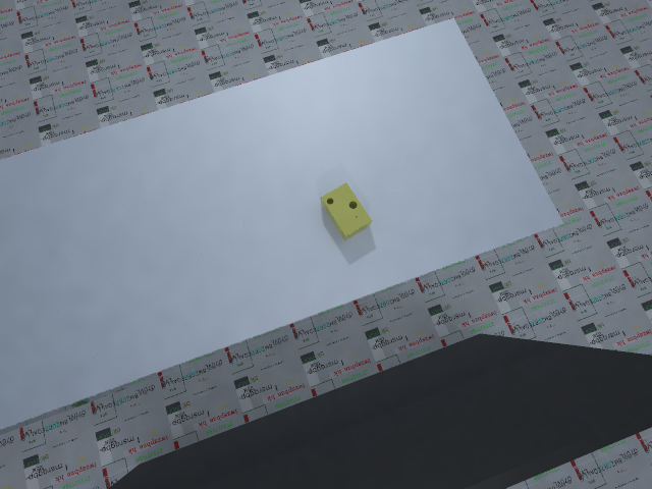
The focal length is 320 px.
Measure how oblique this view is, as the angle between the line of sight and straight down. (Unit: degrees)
Approximately 12°

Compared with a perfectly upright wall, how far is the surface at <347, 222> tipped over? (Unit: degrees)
Approximately 90°

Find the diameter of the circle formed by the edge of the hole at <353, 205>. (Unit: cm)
Approximately 2 cm

